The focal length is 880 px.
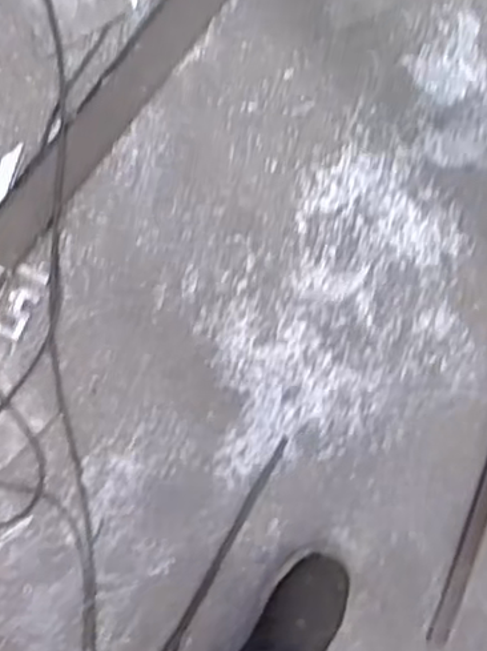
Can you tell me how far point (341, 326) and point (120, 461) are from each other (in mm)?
330

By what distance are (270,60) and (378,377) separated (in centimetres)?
42.8

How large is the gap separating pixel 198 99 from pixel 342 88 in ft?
0.616

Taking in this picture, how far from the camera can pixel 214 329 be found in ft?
3.639

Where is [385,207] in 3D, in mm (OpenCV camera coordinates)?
(184, -154, 1148)

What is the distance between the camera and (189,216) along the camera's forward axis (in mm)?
1099

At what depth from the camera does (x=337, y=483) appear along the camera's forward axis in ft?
3.764

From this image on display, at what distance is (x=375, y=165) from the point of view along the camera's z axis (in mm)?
1143

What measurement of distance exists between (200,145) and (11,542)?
548mm

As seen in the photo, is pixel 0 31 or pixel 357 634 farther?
pixel 357 634

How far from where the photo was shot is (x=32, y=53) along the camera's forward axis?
105.6 centimetres

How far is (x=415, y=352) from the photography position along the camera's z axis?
115.7 centimetres

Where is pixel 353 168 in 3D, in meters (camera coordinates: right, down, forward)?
(0.141, -0.203, 1.137)

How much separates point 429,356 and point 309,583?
1.083ft

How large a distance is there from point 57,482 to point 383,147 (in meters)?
0.596

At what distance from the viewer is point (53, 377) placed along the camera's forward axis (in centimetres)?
107.7

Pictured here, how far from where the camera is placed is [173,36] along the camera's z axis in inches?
42.93

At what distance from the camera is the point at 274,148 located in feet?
3.656

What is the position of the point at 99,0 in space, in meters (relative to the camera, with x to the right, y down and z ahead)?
(-0.178, -0.400, 1.072)
